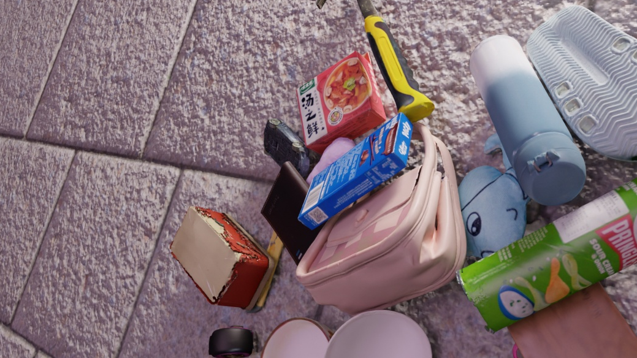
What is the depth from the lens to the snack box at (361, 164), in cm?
66.4
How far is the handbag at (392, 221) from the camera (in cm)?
65.7
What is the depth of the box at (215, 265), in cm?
80.3
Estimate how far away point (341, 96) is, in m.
0.768
